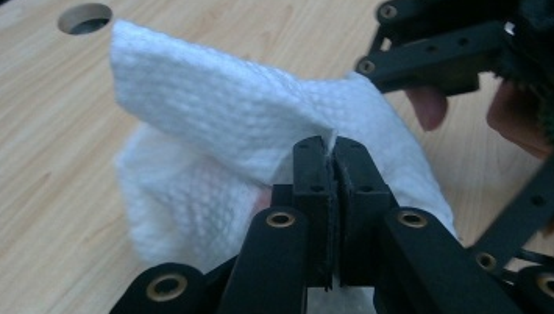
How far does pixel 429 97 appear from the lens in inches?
5.27

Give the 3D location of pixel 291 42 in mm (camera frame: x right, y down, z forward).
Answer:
(13, -105, 311)

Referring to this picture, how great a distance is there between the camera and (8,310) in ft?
0.64

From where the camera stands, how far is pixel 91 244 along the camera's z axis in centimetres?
21.3

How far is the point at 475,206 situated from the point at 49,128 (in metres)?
0.31

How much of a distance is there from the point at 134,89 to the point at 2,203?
0.19 metres

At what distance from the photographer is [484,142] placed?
9.74 inches

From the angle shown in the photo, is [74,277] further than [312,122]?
Yes

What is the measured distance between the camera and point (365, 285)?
7.8 centimetres

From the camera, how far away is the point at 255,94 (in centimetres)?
10.2

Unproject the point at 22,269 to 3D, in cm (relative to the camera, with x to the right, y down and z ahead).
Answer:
(-14.9, 6.6, 20.6)

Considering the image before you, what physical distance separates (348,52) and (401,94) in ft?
0.21

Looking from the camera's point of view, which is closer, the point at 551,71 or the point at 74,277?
the point at 551,71

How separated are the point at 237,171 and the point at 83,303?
0.471ft

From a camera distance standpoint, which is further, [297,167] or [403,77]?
[403,77]

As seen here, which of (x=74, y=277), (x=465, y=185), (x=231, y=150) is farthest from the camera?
(x=465, y=185)

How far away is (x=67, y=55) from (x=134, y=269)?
0.694 ft

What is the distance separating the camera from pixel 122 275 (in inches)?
7.96

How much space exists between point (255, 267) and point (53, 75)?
310 mm

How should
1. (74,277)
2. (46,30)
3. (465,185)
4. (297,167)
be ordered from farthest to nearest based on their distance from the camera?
(46,30) > (465,185) > (74,277) > (297,167)

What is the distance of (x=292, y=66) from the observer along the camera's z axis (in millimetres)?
294

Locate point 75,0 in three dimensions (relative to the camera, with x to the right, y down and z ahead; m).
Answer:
(-0.203, -0.158, 0.350)

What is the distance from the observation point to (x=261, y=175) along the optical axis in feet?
0.38
